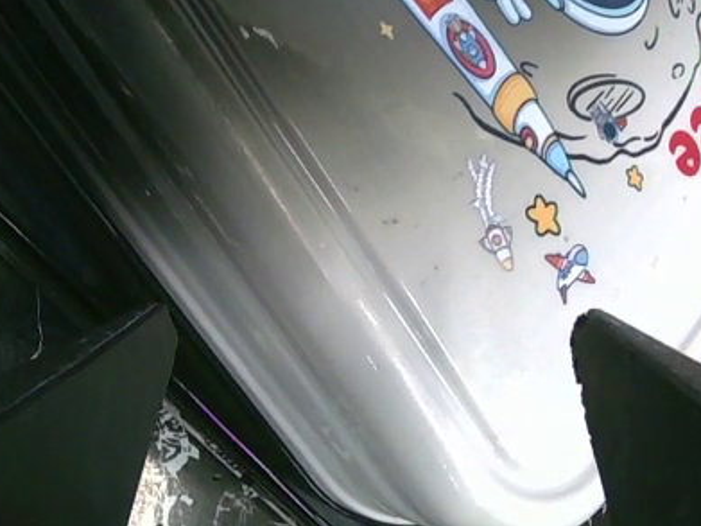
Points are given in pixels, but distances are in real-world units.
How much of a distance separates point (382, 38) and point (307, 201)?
64 mm

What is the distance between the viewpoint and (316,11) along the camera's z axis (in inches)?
8.61

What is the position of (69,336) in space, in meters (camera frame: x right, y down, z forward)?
(-0.152, 0.039, 0.384)

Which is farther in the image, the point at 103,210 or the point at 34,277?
the point at 34,277

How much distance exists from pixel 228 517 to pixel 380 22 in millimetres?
305

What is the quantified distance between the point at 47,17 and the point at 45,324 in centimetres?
20.9

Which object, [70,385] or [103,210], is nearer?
[70,385]

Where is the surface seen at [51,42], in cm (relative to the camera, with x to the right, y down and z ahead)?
(-9.3, -6.9, 21.7)

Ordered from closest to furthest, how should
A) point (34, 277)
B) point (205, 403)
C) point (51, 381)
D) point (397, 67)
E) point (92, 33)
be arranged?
point (51, 381), point (92, 33), point (397, 67), point (205, 403), point (34, 277)

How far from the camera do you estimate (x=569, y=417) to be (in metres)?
0.244

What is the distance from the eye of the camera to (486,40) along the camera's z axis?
0.253m

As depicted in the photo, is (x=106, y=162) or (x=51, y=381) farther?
(x=106, y=162)

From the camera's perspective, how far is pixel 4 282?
37.1 centimetres

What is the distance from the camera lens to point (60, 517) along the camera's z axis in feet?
0.336

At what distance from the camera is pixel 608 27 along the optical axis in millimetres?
289

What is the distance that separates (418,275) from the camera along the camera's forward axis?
8.71 inches

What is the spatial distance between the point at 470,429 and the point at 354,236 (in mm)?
73

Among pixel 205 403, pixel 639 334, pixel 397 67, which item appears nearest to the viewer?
pixel 639 334

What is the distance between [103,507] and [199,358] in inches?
6.89

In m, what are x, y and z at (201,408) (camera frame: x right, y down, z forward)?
(-0.065, 0.064, 0.313)

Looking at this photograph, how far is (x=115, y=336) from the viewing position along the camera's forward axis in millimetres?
123

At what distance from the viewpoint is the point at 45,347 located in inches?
14.84

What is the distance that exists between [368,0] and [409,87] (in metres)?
0.032
